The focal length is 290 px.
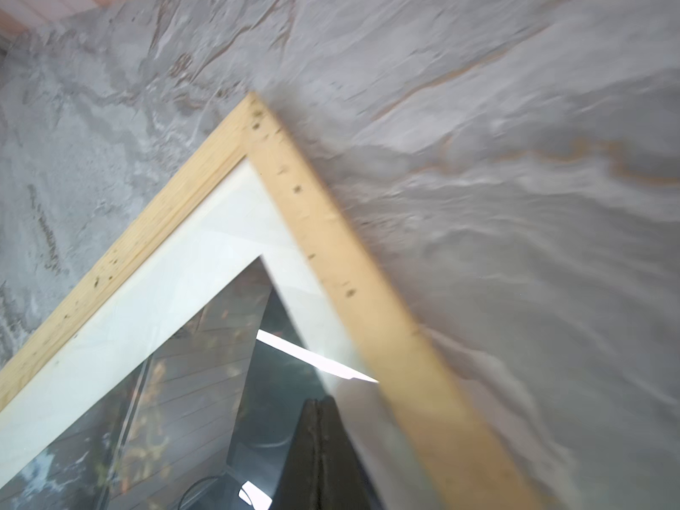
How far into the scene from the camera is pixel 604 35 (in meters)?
0.105

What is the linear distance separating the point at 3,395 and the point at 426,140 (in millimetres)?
309

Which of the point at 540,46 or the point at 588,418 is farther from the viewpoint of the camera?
the point at 540,46

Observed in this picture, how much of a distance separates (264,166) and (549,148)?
0.356 feet

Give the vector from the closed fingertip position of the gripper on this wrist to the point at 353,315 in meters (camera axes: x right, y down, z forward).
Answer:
(0.013, -0.029, 0.005)

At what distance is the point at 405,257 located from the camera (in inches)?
4.57

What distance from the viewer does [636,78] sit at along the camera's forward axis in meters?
0.100

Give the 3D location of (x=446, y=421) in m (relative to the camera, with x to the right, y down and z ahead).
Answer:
(0.031, 0.046, 0.088)

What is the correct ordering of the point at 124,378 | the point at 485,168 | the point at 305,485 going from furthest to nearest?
the point at 124,378
the point at 485,168
the point at 305,485

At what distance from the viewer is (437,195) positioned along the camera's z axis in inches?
4.57

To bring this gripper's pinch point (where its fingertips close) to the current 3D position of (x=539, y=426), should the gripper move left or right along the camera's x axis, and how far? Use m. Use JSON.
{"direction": "right", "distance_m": 0.070}

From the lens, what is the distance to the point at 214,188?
0.470ft

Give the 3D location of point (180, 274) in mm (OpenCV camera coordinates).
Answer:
(-84, 10, 143)

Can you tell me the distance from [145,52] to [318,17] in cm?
16.0

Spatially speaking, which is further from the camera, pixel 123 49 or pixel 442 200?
pixel 123 49

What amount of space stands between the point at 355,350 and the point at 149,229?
129mm

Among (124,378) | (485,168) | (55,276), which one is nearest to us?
(485,168)

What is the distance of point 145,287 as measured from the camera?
150 mm

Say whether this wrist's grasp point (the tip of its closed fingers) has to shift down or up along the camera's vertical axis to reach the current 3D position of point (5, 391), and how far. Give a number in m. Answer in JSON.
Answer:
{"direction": "down", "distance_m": 0.040}

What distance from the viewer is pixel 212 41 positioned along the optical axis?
7.25 inches

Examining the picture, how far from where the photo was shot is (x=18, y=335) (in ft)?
0.716

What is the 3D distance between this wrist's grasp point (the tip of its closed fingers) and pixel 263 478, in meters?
0.043

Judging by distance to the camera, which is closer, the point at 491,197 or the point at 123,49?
the point at 491,197

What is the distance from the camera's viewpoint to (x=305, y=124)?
0.145 meters

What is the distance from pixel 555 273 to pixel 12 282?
0.396 metres

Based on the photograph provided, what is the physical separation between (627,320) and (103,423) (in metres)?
0.229

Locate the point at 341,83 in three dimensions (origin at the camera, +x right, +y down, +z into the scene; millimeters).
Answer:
(0, -80, 141)
